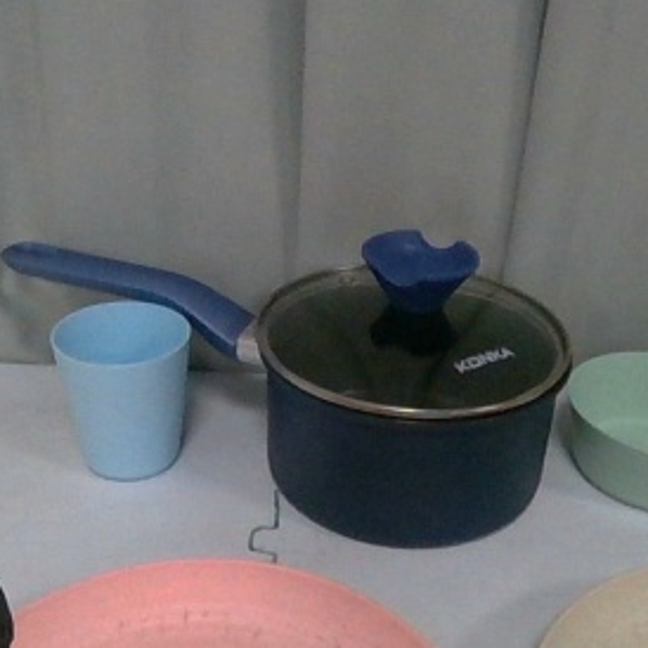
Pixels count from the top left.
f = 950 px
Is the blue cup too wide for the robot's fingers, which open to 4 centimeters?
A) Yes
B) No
A
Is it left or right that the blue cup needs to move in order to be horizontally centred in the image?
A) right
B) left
A
